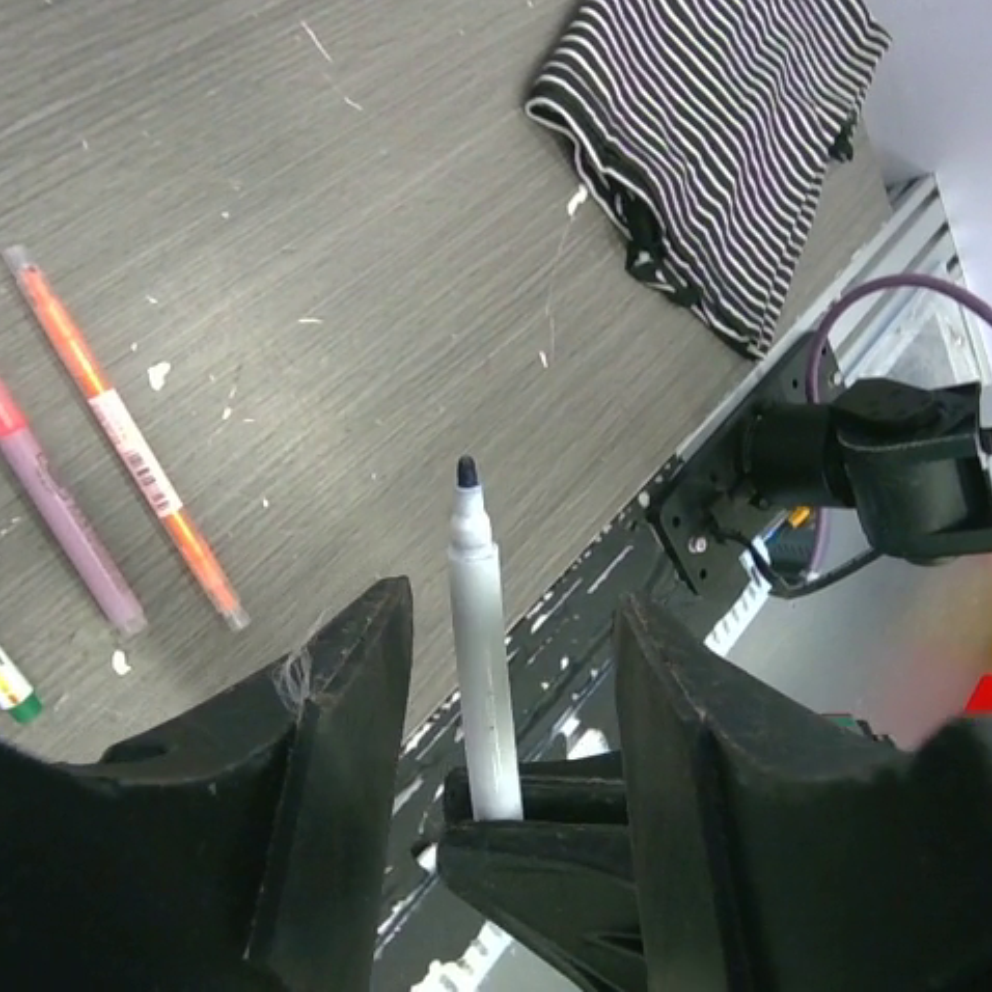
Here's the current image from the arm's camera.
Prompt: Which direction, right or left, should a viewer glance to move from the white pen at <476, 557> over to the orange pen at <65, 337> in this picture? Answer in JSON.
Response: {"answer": "left"}

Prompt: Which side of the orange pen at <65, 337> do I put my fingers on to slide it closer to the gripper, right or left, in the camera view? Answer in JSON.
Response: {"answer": "left"}

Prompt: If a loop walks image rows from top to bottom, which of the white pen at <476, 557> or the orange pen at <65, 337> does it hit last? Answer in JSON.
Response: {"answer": "the white pen"}

